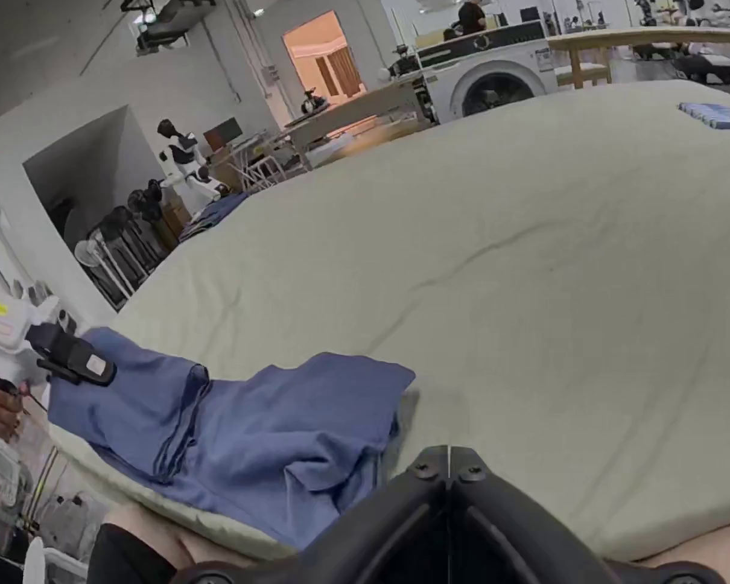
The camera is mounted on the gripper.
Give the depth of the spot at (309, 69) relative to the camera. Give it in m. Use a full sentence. The spot at (309, 69) sits 5.70 m from the camera.
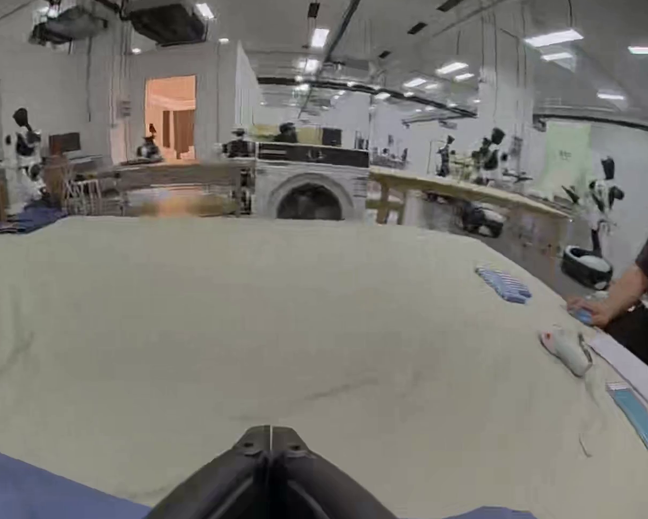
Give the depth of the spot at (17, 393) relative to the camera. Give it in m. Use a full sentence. The spot at (17, 393) sits 0.20 m from the camera.
